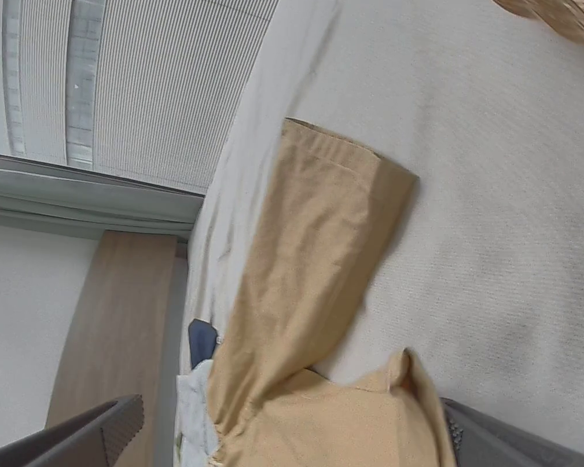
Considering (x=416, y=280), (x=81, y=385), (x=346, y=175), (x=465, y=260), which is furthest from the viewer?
(x=81, y=385)

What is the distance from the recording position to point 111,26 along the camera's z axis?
0.895 m

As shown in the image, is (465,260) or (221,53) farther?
(221,53)

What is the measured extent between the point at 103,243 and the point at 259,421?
54.75 inches

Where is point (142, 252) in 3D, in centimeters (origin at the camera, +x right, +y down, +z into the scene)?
(-72.8, 8.5, 136.3)

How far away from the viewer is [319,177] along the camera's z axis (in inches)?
11.35

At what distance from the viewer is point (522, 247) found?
0.345 feet

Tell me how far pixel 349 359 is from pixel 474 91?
0.185 metres

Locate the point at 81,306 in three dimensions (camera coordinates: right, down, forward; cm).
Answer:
(-88.5, 30.1, 107.7)

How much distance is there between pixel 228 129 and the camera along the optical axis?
4.089 feet

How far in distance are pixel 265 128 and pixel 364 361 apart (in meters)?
0.476

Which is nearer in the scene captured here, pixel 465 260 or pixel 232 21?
pixel 465 260

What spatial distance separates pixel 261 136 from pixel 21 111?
1.327 metres

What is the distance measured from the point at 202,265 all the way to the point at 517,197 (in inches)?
34.72

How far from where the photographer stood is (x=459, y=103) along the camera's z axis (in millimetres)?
150

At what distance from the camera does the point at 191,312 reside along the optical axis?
3.285 ft

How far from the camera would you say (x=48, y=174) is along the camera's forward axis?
1.179 metres

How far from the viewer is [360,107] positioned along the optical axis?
0.250 meters

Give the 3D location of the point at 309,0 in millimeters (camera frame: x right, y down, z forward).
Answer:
(35, -432, 480)

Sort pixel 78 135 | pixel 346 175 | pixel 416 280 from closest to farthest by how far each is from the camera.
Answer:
pixel 416 280, pixel 346 175, pixel 78 135

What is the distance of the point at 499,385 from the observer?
100mm

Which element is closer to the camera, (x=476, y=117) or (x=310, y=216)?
(x=476, y=117)

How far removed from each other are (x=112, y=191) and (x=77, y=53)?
0.621 metres
